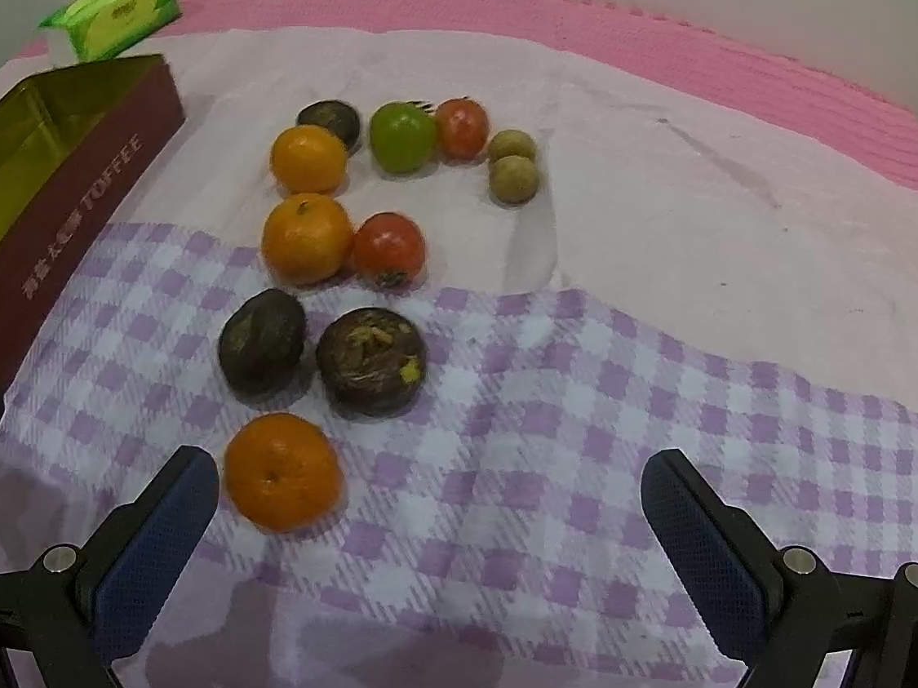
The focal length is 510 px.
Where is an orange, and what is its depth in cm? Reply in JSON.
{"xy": [283, 479], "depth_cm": 14.0}
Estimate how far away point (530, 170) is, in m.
0.236
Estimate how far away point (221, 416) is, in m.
0.179
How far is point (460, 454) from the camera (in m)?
0.172
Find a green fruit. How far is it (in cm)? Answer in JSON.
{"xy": [401, 133], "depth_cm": 24.1}
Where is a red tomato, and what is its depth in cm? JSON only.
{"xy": [387, 243], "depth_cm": 20.0}
